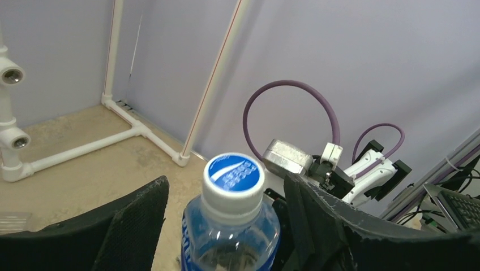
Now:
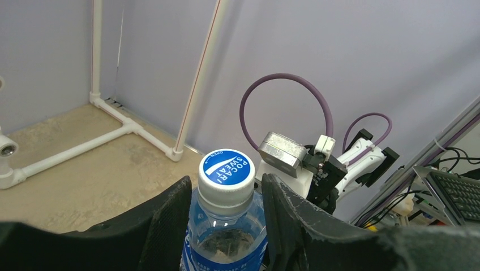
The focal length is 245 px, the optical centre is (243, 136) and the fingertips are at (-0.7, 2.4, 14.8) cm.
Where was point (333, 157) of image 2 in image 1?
[339, 169]
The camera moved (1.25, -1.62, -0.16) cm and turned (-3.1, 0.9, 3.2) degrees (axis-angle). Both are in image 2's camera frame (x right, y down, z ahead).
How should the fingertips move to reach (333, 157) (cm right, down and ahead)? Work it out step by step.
Match in image 1: (339, 169)
Lens distortion: small
With the camera's turn undone = (339, 169) rotated by (3.1, -0.9, -3.2) degrees = (335, 150)
Parallax in y = 150 - 157 = -7 px, too small to triangulate
Estimated depth ≈ 31.9 cm
Right of the camera = (x - centre x) × depth / focal length = (333 - 243) × 31.9 / 245 = 11.7 cm
Down from the camera = (y - centre y) × depth / focal length = (157 - 136) × 31.9 / 245 = 2.7 cm
Offset = (right, down, depth) - fingertips = (11.7, 2.7, 31.9) - (-0.7, 2.4, 14.8) = (12.4, 0.3, 17.1) cm
Would closing now pinch that exact spot? no
